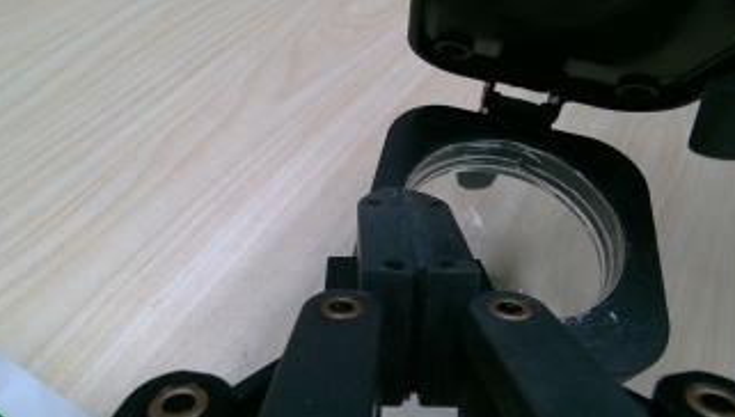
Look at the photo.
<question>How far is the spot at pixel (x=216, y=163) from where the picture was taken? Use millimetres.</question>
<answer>238</answer>
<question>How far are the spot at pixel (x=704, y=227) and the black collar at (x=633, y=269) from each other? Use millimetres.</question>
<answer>177</answer>
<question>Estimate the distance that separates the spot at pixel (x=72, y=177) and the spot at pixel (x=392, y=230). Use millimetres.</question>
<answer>190</answer>
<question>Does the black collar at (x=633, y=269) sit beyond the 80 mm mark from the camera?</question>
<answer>Yes</answer>
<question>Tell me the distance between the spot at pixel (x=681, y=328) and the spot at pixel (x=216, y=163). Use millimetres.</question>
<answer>219</answer>
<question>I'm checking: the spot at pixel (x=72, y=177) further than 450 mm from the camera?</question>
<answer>No</answer>
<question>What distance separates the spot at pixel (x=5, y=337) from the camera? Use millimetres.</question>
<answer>177</answer>
